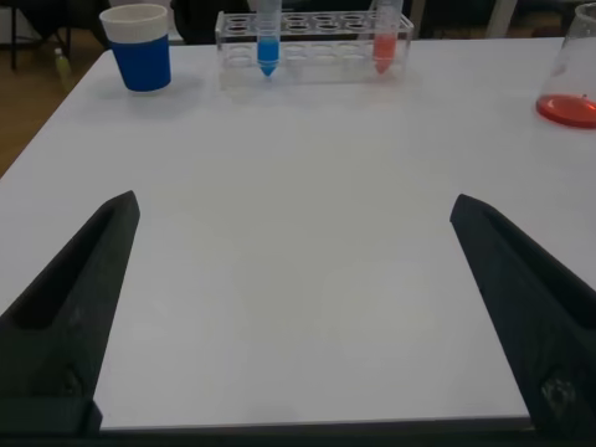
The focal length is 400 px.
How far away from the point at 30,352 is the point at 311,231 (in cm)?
25.6

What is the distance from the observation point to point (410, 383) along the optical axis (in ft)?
0.769

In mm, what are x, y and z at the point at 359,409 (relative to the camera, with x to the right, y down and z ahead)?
(33, 101, 221)

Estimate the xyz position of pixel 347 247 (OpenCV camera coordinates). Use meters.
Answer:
(0.037, 0.018, 0.310)

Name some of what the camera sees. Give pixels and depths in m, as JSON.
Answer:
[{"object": "blue tube", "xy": [267, 46], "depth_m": 0.485}]

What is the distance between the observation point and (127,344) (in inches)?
9.45

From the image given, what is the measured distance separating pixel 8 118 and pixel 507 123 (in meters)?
2.244

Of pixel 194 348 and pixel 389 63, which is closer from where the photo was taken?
pixel 194 348

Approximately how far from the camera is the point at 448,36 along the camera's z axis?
292.8 cm

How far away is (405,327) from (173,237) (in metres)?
0.181

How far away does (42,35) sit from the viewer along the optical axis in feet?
8.068

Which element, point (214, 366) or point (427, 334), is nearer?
point (214, 366)

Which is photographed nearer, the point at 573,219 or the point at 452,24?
the point at 573,219

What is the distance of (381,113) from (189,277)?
30.5cm

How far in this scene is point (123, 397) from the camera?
0.216 m

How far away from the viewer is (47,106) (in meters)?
1.992

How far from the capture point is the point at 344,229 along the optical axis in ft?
1.069

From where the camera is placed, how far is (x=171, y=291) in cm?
27.1
